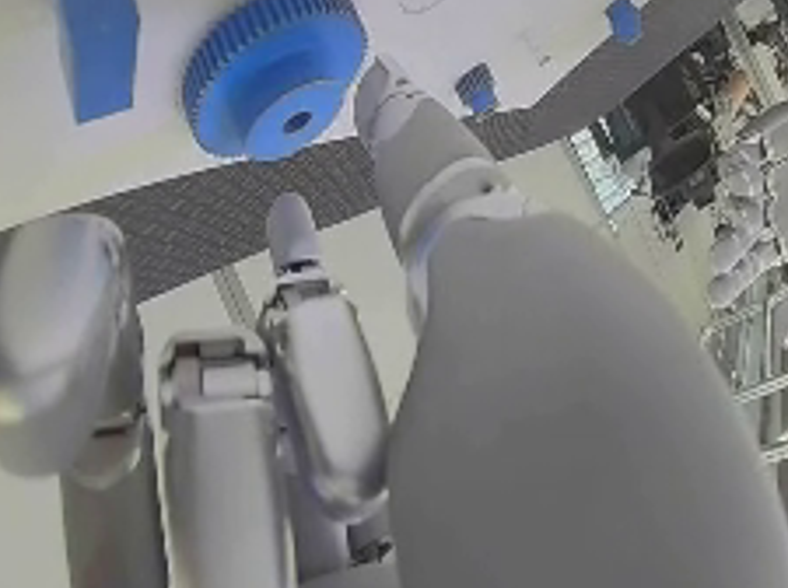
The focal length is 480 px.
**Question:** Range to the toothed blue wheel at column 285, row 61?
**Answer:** 12.5 cm

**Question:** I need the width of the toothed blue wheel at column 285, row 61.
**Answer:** 5.4 cm

